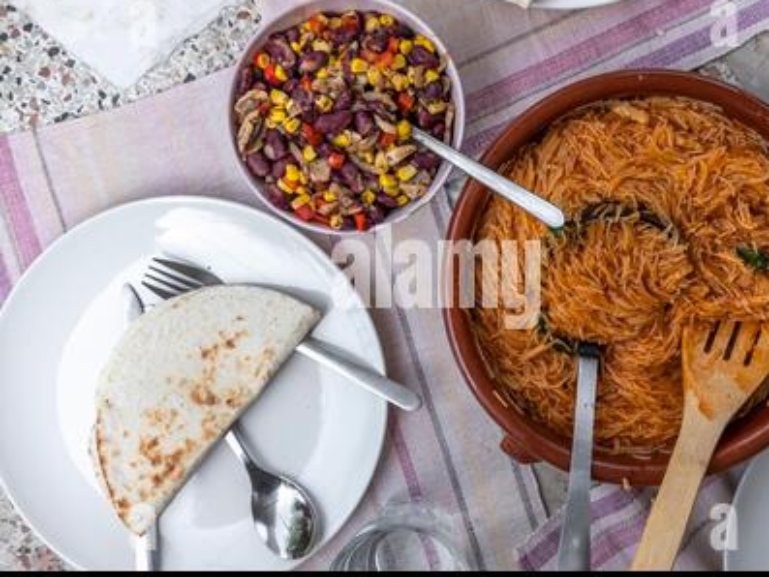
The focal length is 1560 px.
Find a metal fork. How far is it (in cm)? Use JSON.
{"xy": [308, 347], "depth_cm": 108.9}
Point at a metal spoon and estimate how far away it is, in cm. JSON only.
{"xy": [494, 181], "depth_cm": 100.4}
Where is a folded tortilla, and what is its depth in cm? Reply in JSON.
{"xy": [184, 388], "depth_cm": 107.9}
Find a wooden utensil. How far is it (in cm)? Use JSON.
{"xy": [706, 421], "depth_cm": 98.6}
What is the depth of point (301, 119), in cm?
105.3
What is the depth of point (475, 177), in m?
1.002
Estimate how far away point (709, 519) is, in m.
1.095
